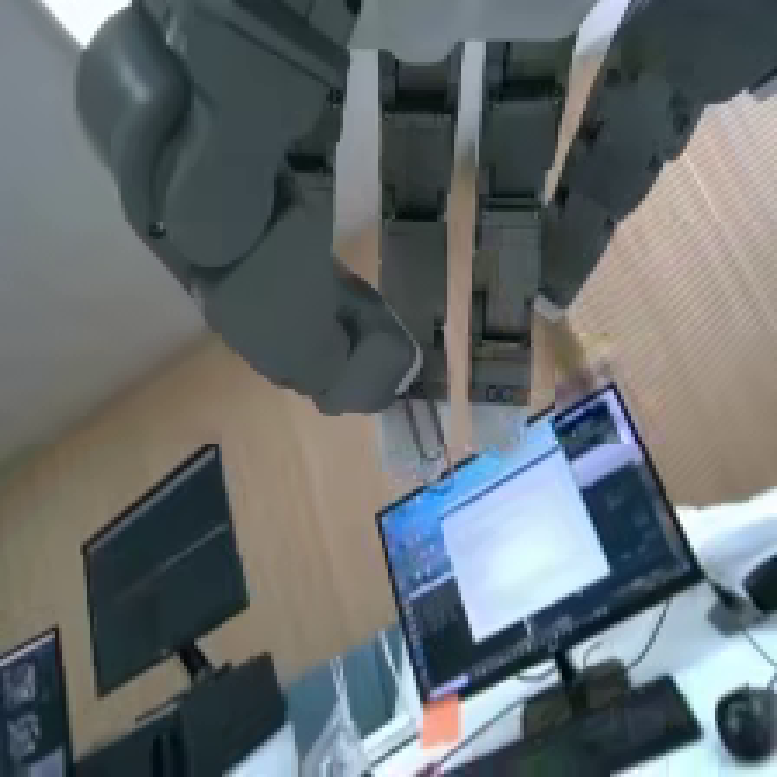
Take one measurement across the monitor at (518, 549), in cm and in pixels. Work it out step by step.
Physical size ≈ 53.5 cm
Opposite edges: (399, 604), (661, 485)
Apparent size = √((661 − 399)² + (604 − 485)²) = 288 px
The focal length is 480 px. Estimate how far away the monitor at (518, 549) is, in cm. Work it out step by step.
Distance from the camera = focal length × physical size ÷ apparent size = 480 × 53.5 ÷ 288 = 89.2 cm
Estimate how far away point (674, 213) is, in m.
2.517
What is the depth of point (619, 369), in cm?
240.1
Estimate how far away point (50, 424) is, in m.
3.136
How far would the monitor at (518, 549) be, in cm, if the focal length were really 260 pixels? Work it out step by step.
Distance from the camera = focal length × physical size ÷ apparent size = 260 × 53.5 ÷ 288 = 48.3 cm
